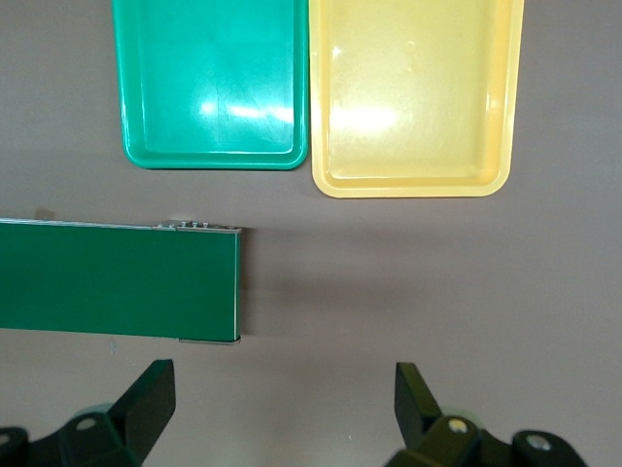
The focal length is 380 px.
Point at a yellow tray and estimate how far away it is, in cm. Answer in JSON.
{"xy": [412, 97], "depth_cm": 51.0}
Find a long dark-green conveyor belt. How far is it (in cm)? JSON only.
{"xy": [117, 276], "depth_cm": 49.7}
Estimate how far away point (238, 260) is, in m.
0.499
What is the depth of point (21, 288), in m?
0.502
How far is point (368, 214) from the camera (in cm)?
54.1
